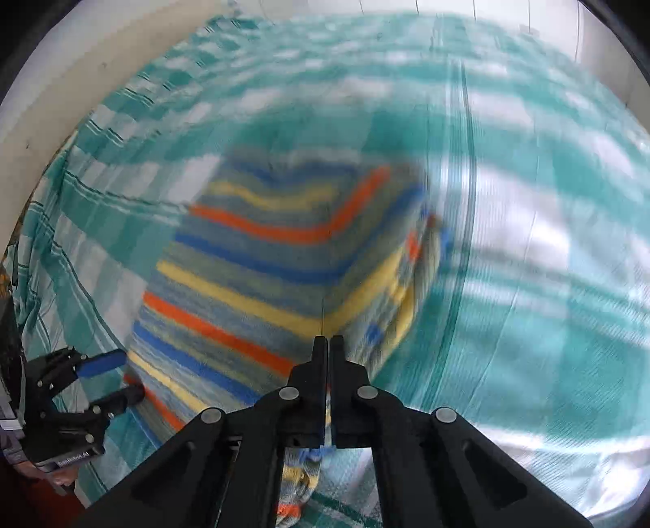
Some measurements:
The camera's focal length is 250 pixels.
Input: what depth is pixel (330, 491) at
Report lengths in millimetres.
Output: 105 millimeters
Input: Quick one: depth of pixel (192, 298)? Report lengths in millimetres.
Output: 167 millimeters
Input: Of pixel (356, 386) and pixel (246, 247), which lies nearer to the camera?
Output: pixel (356, 386)
Input: How far back from the lens is pixel (496, 142)? Report lengths in millimetres.
Output: 167 millimeters
Input: Between pixel (314, 158) and pixel (281, 242), what's closest to the camera?
Output: pixel (281, 242)
